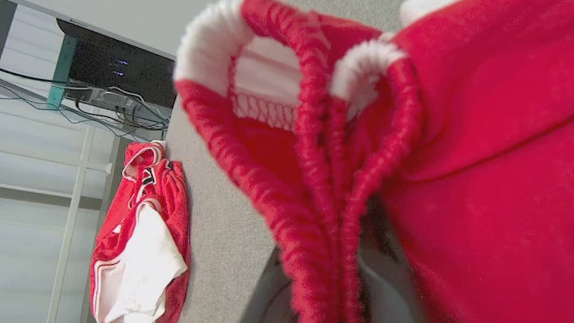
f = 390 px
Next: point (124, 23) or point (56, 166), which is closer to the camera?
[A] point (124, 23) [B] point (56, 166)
[A] point (124, 23)
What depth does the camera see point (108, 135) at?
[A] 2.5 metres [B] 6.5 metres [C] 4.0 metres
[A] 2.5 metres
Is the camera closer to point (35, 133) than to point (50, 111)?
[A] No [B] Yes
[A] No
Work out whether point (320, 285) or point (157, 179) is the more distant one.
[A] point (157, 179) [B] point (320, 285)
[A] point (157, 179)
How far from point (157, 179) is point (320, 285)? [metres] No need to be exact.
0.4 metres
